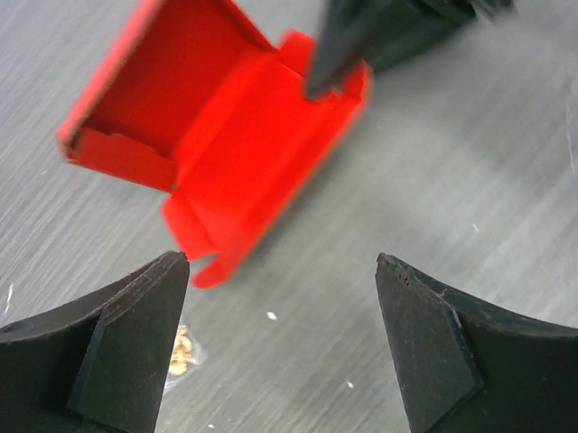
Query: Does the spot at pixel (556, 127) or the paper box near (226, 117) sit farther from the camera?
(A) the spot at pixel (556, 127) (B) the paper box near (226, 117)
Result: B
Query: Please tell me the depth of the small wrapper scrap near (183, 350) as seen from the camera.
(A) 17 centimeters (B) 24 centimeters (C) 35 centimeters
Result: B
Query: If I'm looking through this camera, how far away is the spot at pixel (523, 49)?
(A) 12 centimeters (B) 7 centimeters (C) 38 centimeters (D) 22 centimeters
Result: D
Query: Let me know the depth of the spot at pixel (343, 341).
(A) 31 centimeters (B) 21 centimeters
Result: B
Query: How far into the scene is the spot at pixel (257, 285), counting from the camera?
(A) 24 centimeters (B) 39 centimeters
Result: A
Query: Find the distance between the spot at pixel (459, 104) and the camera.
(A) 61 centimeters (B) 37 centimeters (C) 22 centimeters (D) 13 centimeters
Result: C
